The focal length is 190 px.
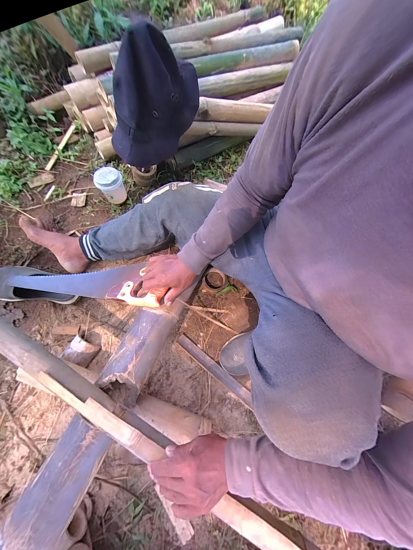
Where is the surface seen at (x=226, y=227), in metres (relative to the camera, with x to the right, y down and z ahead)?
(0.040, -0.099, 0.387)

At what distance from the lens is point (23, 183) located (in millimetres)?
694

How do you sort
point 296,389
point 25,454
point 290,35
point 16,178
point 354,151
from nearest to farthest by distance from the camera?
point 354,151 < point 296,389 < point 25,454 < point 16,178 < point 290,35

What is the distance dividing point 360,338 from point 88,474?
515mm

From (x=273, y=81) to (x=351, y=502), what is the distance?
124.8 centimetres

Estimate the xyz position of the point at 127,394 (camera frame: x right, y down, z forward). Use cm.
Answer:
(-18.7, 28.1, 44.1)

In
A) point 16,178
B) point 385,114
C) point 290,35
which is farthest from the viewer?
point 290,35

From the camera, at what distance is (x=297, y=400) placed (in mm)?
194

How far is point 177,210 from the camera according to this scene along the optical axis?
0.467 metres

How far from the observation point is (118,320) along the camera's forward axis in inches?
23.41

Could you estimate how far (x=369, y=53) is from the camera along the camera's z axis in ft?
0.434

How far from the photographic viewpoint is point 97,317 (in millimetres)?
598

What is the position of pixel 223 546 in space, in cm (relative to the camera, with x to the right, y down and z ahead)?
(4.1, 65.6, 45.2)

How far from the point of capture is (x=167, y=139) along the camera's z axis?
0.504m

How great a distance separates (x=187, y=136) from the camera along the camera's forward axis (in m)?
0.685

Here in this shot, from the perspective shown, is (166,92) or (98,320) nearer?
(166,92)

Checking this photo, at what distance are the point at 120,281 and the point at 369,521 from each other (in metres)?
0.549

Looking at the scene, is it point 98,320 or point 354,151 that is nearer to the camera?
point 354,151

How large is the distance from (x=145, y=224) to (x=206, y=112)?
475 mm

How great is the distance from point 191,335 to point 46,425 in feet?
1.490

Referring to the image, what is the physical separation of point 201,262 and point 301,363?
267 mm

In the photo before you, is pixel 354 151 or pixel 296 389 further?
pixel 296 389

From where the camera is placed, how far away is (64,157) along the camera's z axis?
0.728 meters
